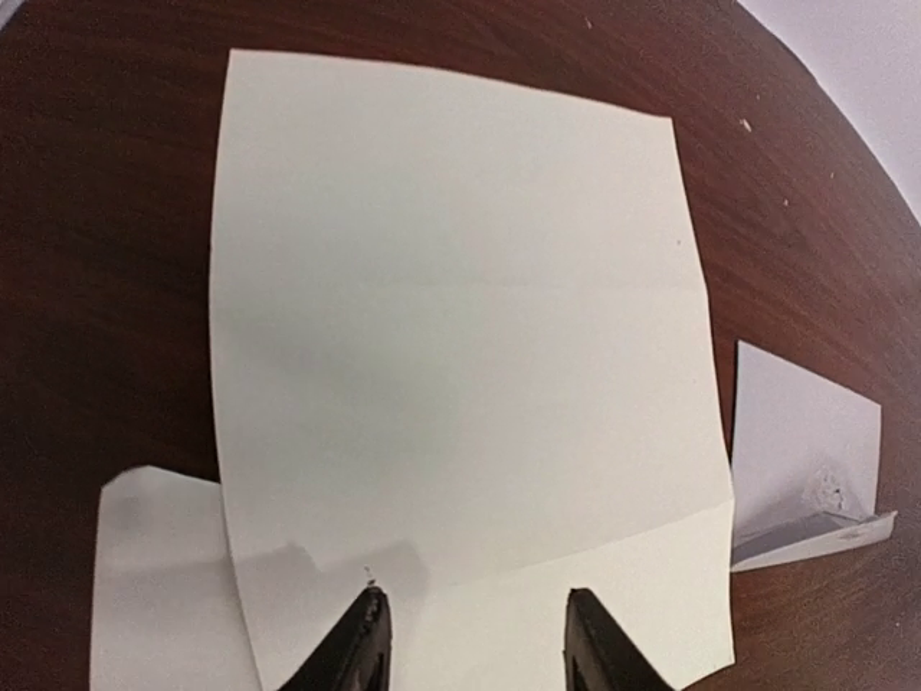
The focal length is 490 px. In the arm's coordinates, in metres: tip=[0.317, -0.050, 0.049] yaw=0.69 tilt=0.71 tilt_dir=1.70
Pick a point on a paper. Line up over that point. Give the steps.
Paper: at (461, 330)
Where the gripper would land: (414, 563)
Gap right in the image ≈ 0.014 m
Gap up in the image ≈ 0.070 m
Image right, in the arm's axes = (cos(yaw), sin(yaw)) = (cos(0.69), sin(0.69)) = (0.771, 0.637)
Image up, in the arm's axes = (-sin(yaw), cos(yaw)) = (-0.637, 0.771)
Move = gap right · image right + gap up · image up = 0.014 · (0.771, 0.637) + 0.070 · (-0.637, 0.771) = (-0.034, 0.063) m
Target = tip + move = (0.317, -0.050) + (-0.034, 0.063) = (0.283, 0.013) m
Distance to move = √((-0.034)² + 0.063²) = 0.072 m
Lined up before the move (within 0.02 m)? 0.072 ≥ 0.02, so no
